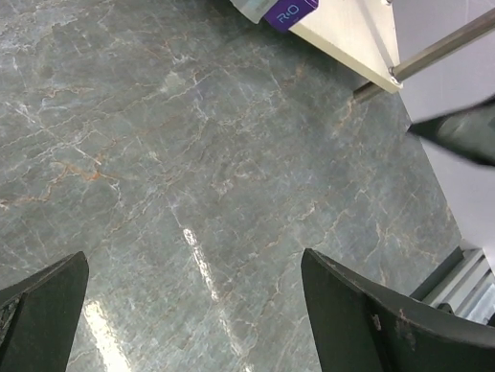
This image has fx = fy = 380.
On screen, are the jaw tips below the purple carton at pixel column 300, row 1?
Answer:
Yes.
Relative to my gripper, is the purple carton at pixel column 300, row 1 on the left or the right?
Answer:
Right, I think.
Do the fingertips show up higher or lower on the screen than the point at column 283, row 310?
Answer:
In the photo, the fingertips appear higher than the point at column 283, row 310.
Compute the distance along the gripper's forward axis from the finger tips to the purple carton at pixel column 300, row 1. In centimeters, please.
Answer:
The purple carton at pixel column 300, row 1: 34.0 cm.
